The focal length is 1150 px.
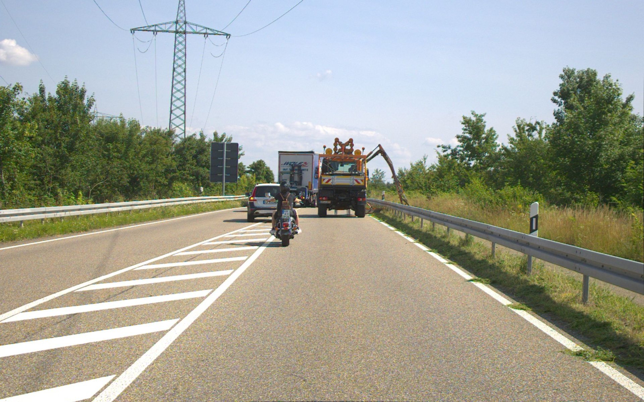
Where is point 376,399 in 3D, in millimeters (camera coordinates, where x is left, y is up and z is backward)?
(-401, -1436, -8201)

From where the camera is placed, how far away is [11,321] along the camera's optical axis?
12303 millimetres

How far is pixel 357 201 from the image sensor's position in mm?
54233

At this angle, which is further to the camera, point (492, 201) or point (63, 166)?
point (63, 166)

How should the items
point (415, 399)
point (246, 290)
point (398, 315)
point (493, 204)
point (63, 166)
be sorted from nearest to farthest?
1. point (415, 399)
2. point (398, 315)
3. point (246, 290)
4. point (493, 204)
5. point (63, 166)

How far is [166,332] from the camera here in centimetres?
1163

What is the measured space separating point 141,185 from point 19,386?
68.8 m

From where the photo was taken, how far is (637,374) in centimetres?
936

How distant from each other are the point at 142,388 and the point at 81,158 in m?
57.1

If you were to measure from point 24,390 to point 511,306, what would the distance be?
7738mm

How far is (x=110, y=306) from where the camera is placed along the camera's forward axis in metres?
13.9

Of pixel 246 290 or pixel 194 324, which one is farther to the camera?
pixel 246 290

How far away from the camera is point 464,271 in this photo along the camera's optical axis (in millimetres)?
20162

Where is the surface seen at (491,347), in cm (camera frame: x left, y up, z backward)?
(-162, -141, -1086)

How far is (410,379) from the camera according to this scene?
898 cm

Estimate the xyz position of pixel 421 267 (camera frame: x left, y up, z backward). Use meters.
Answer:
(-1.87, -1.28, -21.07)

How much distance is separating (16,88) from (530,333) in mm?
29629

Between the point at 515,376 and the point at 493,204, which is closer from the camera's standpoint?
the point at 515,376

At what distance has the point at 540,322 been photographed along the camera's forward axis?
12.9 meters

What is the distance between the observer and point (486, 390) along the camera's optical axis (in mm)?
8587

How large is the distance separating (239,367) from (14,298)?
6167 mm

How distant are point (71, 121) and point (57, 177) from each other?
3194 millimetres

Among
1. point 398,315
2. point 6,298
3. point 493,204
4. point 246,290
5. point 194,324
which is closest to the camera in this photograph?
point 194,324
